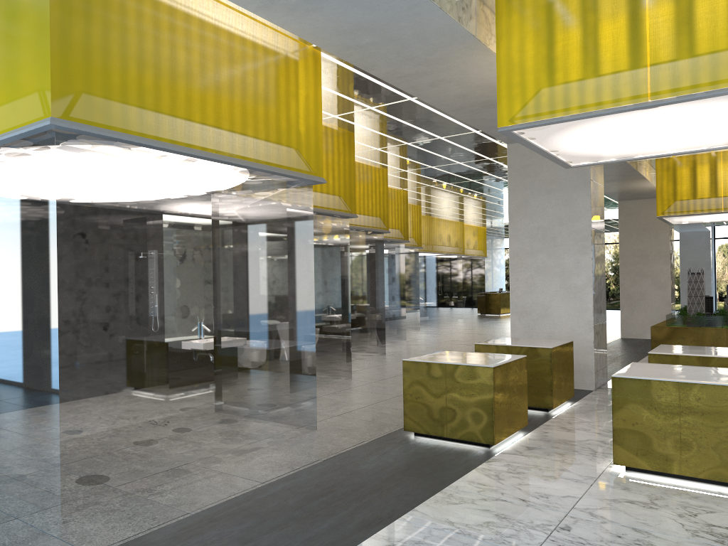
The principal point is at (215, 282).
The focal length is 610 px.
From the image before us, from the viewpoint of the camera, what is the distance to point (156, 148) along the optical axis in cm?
697

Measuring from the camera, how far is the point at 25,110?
6.20 meters

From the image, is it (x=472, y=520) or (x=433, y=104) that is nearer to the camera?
(x=472, y=520)

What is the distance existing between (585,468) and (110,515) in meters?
5.68

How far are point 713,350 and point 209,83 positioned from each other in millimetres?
8826

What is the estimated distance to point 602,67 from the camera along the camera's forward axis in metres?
6.72

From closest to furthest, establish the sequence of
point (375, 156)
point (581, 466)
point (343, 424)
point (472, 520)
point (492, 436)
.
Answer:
point (472, 520), point (581, 466), point (492, 436), point (343, 424), point (375, 156)

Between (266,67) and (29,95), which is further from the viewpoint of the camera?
(266,67)

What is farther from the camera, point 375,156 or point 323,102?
point 375,156

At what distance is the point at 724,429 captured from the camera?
6506mm

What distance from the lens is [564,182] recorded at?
12895mm

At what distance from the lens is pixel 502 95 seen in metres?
7.42

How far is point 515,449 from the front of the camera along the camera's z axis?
27.0 feet

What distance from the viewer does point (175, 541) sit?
542 cm

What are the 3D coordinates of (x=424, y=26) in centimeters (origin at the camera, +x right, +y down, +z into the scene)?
(252, -308, 730)

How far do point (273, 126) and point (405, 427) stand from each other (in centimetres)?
477

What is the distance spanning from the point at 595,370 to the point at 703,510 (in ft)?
24.1

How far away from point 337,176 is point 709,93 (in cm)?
817

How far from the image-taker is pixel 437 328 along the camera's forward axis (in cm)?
3011

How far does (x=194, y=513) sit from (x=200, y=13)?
5808mm

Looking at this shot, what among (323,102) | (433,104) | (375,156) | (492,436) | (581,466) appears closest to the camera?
(581,466)

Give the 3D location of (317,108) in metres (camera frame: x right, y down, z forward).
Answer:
(1.57, -2.70, 9.41)

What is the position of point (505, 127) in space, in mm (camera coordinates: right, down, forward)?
(3541, -1889, 7413)
